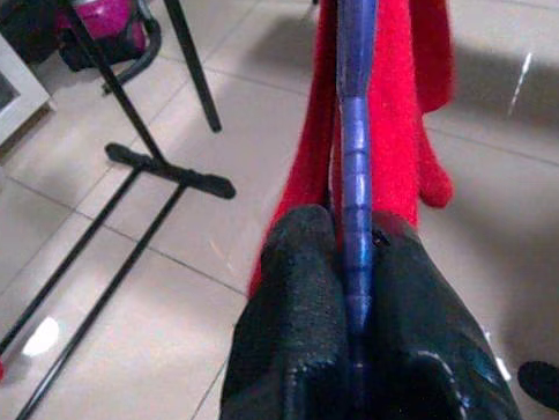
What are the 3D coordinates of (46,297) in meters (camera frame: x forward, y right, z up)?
(0.951, -0.461, -0.174)

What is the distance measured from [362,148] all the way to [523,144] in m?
1.041

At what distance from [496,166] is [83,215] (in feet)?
2.946

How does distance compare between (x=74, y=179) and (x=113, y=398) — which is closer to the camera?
(x=113, y=398)

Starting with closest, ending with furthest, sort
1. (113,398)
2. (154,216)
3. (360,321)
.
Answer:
(360,321) < (113,398) < (154,216)

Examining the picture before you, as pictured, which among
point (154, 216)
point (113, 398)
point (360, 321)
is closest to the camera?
point (360, 321)

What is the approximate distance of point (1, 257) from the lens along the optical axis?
1.013 metres

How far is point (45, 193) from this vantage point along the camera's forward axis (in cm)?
108.9

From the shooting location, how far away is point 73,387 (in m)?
0.850

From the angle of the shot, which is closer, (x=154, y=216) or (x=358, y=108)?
(x=358, y=108)

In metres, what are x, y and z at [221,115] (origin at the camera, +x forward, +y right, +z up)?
(1.159, -0.144, 0.234)

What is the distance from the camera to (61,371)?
86.8 centimetres

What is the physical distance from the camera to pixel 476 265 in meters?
0.867

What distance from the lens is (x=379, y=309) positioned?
0.211 feet

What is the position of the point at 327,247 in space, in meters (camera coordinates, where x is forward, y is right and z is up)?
(0.073, 0.007, -0.006)

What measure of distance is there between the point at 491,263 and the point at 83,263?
0.811 m

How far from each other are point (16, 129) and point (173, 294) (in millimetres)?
599

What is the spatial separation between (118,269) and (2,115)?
0.489 meters

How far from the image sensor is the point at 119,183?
108.0cm

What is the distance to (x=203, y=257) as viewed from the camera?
0.955 m

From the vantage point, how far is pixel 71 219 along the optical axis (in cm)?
104.3

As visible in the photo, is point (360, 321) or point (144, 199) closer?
point (360, 321)

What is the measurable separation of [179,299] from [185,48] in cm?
49.1
